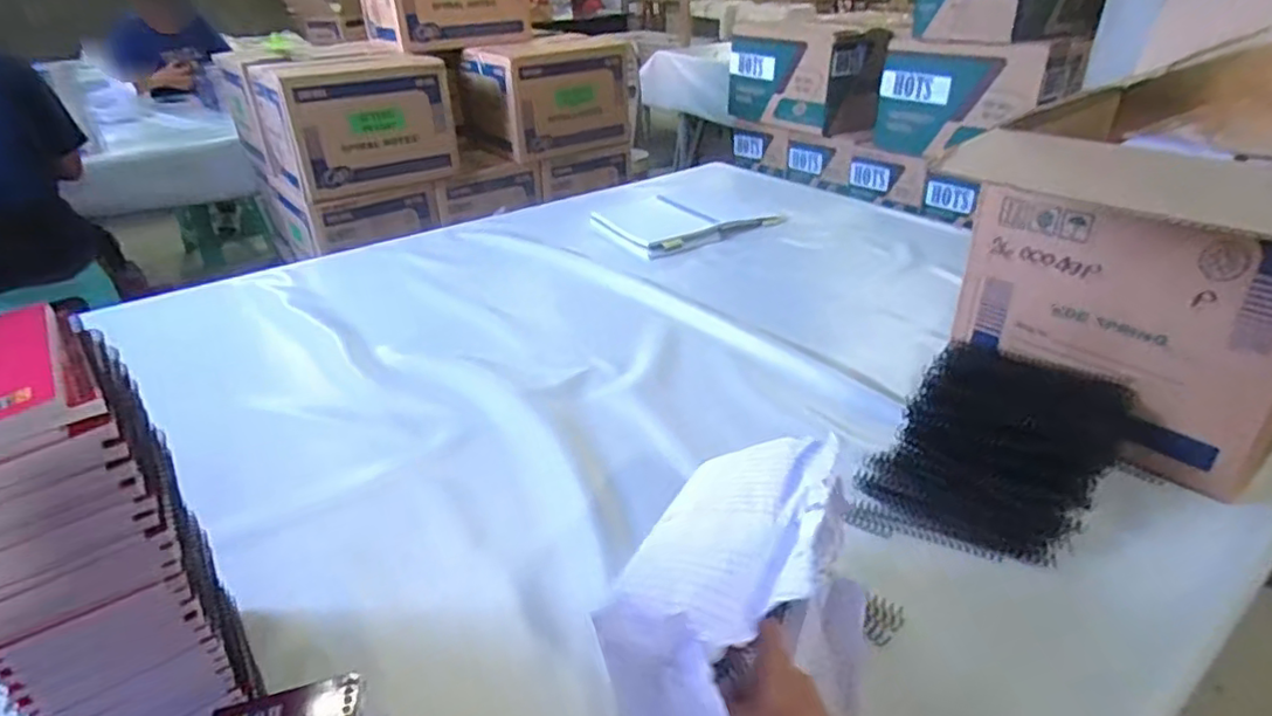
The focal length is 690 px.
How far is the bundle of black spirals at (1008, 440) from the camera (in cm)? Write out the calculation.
Opposite edges: (861, 465), (1080, 526)
Real span: about 21.2 cm
Span in pixels = sqrt((1080 - 861)^2 + (526 - 465)^2) = 227 px
Distance = focal length * real span / span in pixels = 690 * 21.2 / 227 = 64.4 cm
